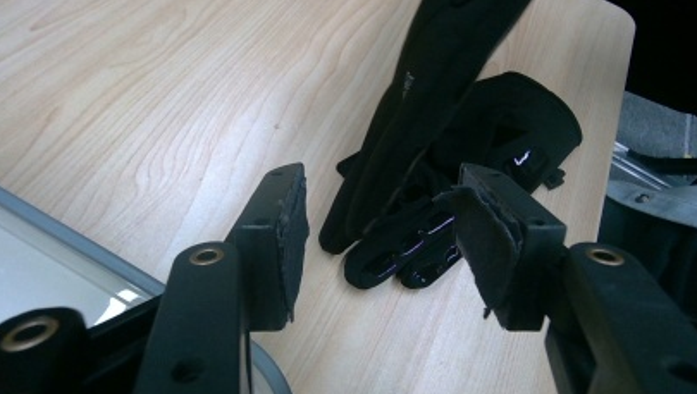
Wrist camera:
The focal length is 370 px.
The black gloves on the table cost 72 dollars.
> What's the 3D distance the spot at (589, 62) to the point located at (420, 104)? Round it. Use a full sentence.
The distance of the spot at (589, 62) from the point located at (420, 104) is about 0.30 metres.
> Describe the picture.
A robot gripper's open black jaws hover over a pale wood-grain table with dark items lying on it.
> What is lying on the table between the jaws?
It is a pair of black gloves.
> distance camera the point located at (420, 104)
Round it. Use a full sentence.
Measured from the camera, the point located at (420, 104) is 0.14 metres away.
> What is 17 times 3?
It's 51
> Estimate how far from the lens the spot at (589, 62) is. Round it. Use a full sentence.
From the lens, the spot at (589, 62) is about 0.35 metres away.
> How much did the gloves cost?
The gloves cost 72 dollars.
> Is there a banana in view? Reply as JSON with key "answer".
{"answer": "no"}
